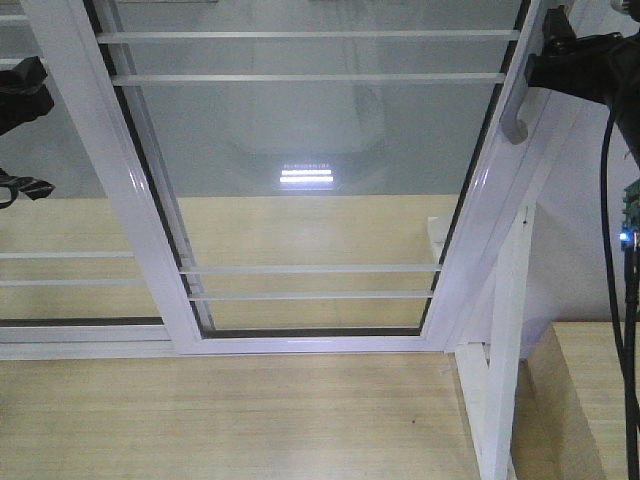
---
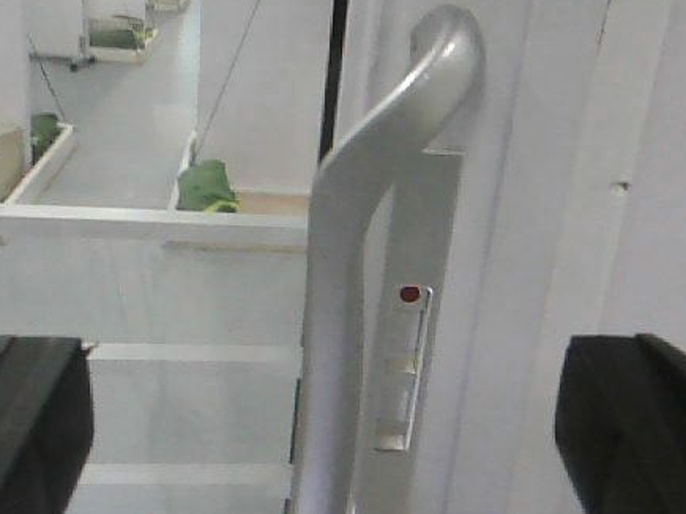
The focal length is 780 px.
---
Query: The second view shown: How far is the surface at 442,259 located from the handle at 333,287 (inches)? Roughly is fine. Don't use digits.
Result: Three inches
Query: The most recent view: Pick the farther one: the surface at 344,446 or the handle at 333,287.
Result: The surface at 344,446
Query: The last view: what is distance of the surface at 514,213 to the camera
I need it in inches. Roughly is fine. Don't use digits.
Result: Fourteen inches
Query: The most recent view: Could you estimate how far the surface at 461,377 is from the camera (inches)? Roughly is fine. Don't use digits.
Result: Fifteen inches
